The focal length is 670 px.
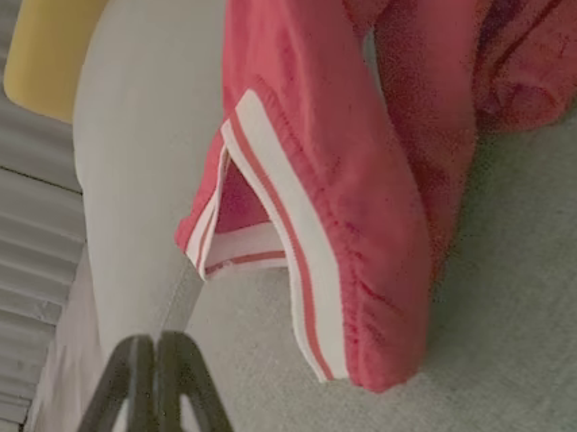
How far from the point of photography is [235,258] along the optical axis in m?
0.329

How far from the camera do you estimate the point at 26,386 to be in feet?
13.365

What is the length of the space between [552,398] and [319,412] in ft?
0.319

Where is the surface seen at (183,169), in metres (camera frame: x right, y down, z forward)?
(-0.109, -0.048, 0.693)

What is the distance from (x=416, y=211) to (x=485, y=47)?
5.2cm

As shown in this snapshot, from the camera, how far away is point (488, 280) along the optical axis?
0.683 feet

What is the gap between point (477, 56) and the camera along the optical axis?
0.210m

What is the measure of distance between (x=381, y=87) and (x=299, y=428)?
133 millimetres

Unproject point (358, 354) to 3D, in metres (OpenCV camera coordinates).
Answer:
(0.019, 0.038, 0.188)

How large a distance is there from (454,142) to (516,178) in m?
0.022

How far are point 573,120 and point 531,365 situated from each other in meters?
0.068

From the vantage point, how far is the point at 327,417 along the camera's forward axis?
9.76 inches

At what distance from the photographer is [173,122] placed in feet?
2.548

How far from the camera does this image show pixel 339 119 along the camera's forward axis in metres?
0.188

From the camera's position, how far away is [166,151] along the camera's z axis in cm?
75.8

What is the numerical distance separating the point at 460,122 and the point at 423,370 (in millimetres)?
75

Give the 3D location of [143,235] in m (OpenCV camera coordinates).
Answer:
(-0.163, 0.021, 0.746)

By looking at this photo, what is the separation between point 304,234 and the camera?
0.200 metres
